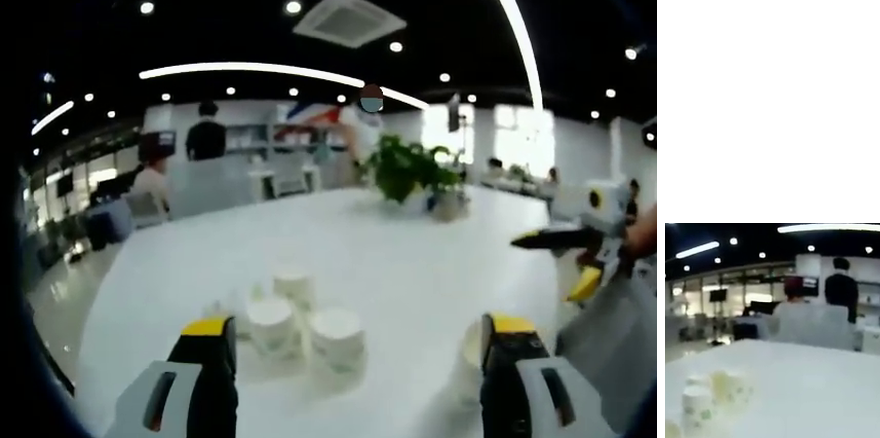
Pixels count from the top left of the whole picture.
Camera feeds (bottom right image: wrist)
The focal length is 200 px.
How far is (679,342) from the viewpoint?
537.7 cm

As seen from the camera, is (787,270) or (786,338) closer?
(786,338)

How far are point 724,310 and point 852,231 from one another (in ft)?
14.40

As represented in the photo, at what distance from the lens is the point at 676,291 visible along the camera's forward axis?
5.33m

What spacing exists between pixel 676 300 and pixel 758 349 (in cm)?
518.4

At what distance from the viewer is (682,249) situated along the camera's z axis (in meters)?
4.67

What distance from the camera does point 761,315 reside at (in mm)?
5064

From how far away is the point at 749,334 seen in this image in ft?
15.47

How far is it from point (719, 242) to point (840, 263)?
3148 millimetres

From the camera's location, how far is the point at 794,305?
4.269 feet

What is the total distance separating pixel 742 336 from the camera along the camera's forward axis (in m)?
4.83

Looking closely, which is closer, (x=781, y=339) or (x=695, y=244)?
(x=781, y=339)

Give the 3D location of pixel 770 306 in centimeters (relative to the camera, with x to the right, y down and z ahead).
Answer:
(-3.5, -65.8, 538.0)

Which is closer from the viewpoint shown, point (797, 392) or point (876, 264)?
point (797, 392)

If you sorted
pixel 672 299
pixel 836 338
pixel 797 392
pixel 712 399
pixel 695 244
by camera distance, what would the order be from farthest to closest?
pixel 672 299 → pixel 695 244 → pixel 836 338 → pixel 797 392 → pixel 712 399

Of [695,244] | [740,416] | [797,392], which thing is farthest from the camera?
[695,244]

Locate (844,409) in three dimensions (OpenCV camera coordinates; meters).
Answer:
(0.182, 0.176, 0.424)

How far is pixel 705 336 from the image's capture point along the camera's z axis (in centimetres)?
581.8

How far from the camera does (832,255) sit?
16.593 feet

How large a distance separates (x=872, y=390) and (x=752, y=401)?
37.8cm

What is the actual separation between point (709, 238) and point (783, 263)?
2376 mm

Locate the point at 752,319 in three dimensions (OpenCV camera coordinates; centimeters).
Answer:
(-45.9, -26.7, 471.0)

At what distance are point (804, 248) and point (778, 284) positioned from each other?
138.9cm
